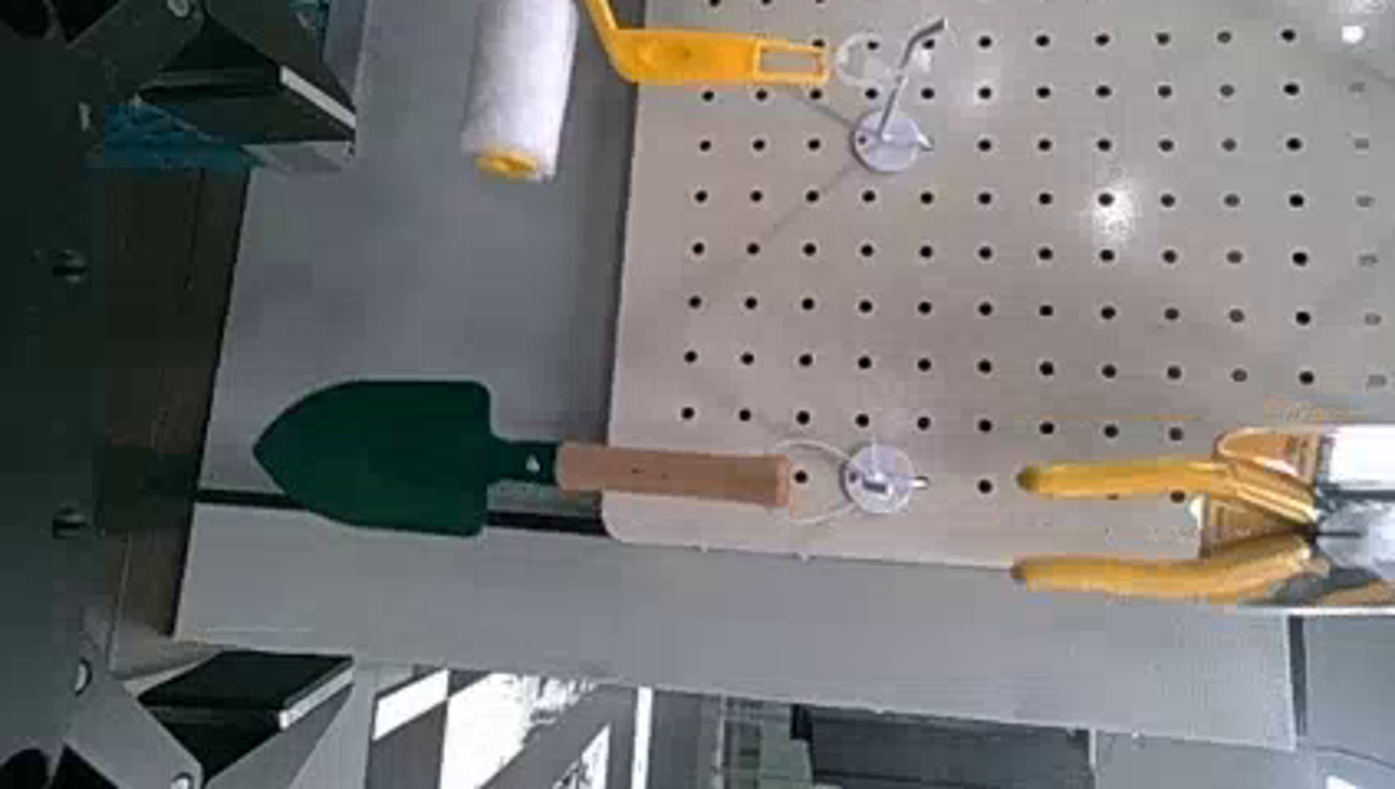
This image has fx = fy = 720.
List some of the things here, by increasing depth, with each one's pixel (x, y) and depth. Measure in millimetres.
1. green garden trowel: [373, 455], 286 mm
2. white paint roller: [521, 64], 301 mm
3. white pegboard: [1130, 228], 348 mm

